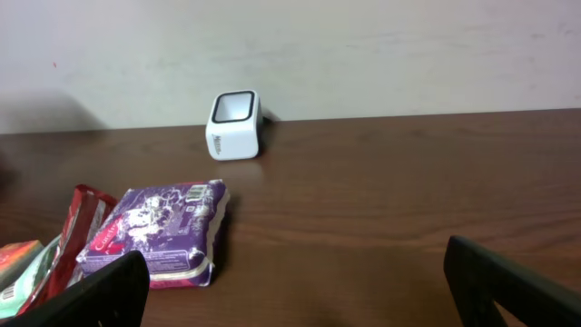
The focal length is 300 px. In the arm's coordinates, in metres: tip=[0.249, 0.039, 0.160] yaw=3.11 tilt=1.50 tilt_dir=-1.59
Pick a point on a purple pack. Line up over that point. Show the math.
Purple pack: pixel (164, 219)
Where the gripper would land: below the picture
Error right in the picture: about -0.142 m
Error up in the picture: about 0.172 m
Picture right, in the arm's axes = (cos(yaw), sin(yaw)) = (cos(3.11), sin(3.11)) = (-1.000, 0.032)
Picture up, in the arm's axes = (-sin(yaw), cos(yaw)) = (-0.032, -1.000)
Move = error right * picture right + error up * picture up = -0.142 * (-1.000, 0.032) + 0.172 * (-0.032, -1.000) = (0.136, -0.177) m
Goal = tip + move = (0.249, 0.039) + (0.136, -0.177) = (0.385, -0.138) m
Distance to move = sqrt(0.136^2 + (-0.177)^2) = 0.223 m
Already lined up (within 0.02 m)? 0.223 >= 0.02, so no
